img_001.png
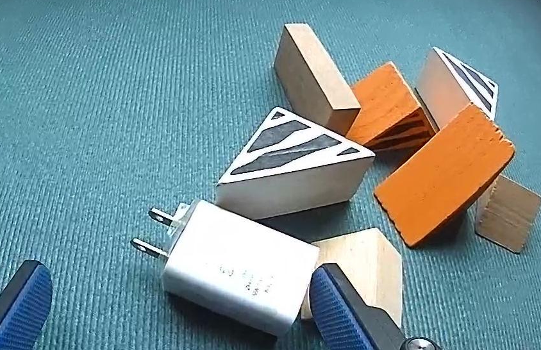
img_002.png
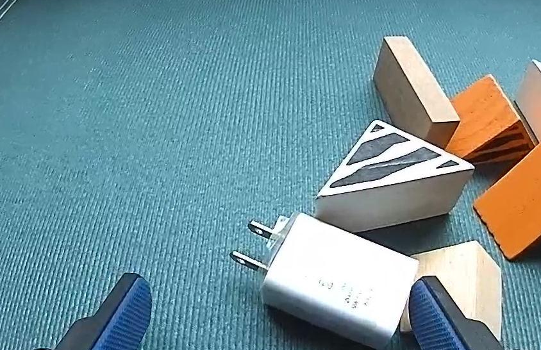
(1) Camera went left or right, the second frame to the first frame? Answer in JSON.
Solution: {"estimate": "right"}
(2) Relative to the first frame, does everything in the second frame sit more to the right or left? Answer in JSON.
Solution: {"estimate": "right"}
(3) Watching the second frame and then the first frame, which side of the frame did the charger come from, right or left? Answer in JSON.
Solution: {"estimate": "right"}
